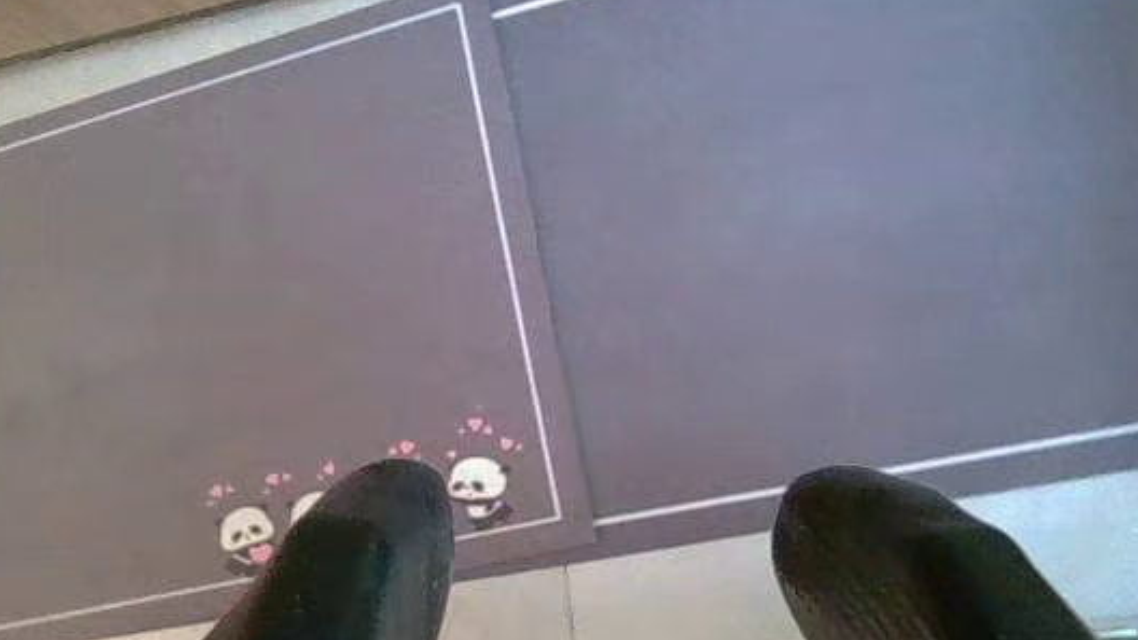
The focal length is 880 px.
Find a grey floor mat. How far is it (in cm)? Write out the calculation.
Location: (192, 330)
Endpoints: (143, 83), (229, 591)
Span in pixels = sqrt((229 - 143)^2 + (591 - 83)^2) = 515 px
Actual span: about 41.9 cm
Depth = focal length * actual span / span in pixels = 880 * 41.9 / 515 = 71.6 cm
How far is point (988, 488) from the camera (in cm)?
60.3
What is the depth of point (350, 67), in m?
0.688
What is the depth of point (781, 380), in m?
0.632
